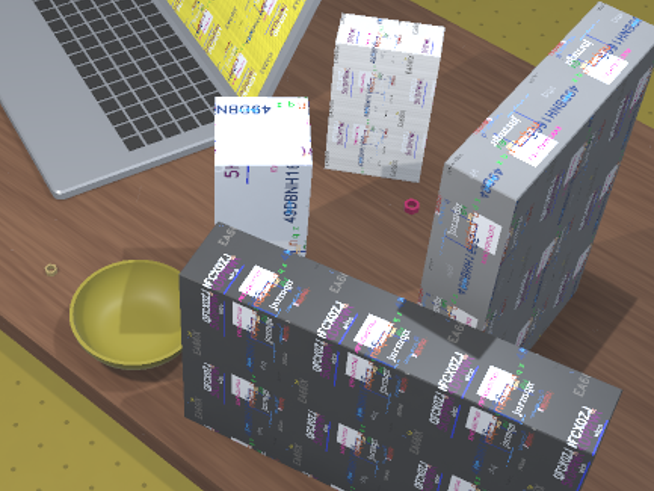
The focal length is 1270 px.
1. Pixel (58, 0) from the laptop seen at (150, 33), distance?
[A] 11.2 cm
[B] 1.9 cm
[C] 3.5 cm
[D] 6.2 cm
A
2. Tell me how far into the scene the laptop seen at (150, 33) sits, measured from the camera.
[A] 59.9 cm
[B] 27.9 cm
[C] 128.6 cm
[D] 13.0 cm
C
3. checking depth order, the bowl seen at (129, 314) or the box seen at (538, 182) nearer the camera?
[A] the box
[B] the bowl
A
4. Say how far the box seen at (538, 182) is from the bowl seen at (129, 314).
[A] 151.3 cm
[B] 40.9 cm
[C] 78.6 cm
B
5. I'd like to know the distance between pixel (68, 292) and pixel (653, 38).
[A] 51.9 cm
[B] 104.6 cm
A
6. Is pixel (379, 67) more than 200 cm from where the picture was taken?
[A] Yes
[B] No
B
